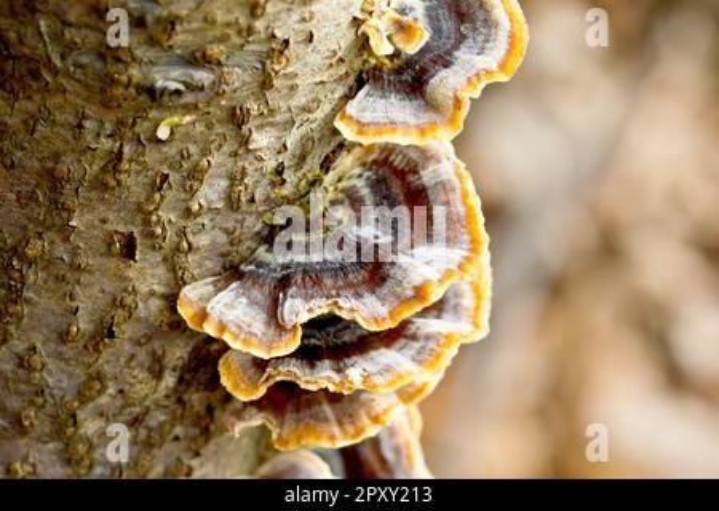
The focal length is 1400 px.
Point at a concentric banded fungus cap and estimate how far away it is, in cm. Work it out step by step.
Location: (350, 253)
Edges: (200, 329), (472, 189)
Span in the image = √((472 − 200)² + (329 − 189)²) = 306 px
True span ≈ 4.8 cm
Depth = focal length × true span / span in the image = 1400 × 4.8 / 306 = 22.0 cm
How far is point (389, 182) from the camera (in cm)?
22.6
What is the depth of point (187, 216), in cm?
20.9
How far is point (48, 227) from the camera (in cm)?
20.6
